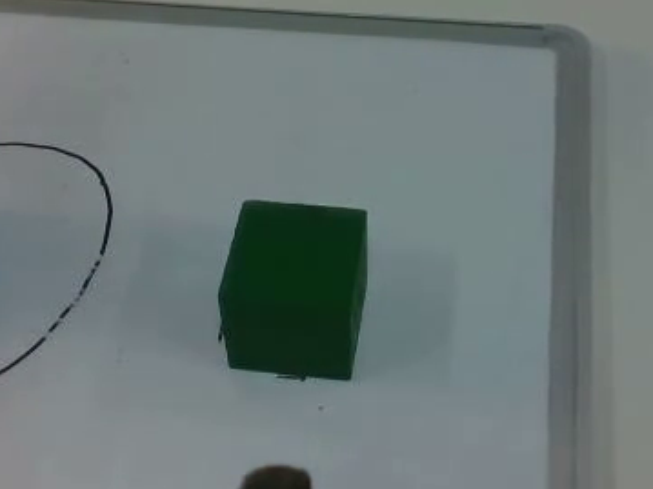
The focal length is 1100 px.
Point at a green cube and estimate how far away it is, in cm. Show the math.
Pixel: (293, 288)
Opposite edges: (285, 378), (299, 204)
Apparent size = √((299 - 285)² + (378 - 204)²) = 175 px
Physical size ≈ 6.8 cm
Distance from the camera = focal length × physical size / apparent size = 1100 × 6.8 / 175 = 42.7 cm
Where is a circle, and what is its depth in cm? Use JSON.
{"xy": [106, 233], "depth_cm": 48.5}
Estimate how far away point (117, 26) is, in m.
0.584
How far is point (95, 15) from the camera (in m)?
0.590
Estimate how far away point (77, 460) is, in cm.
40.9
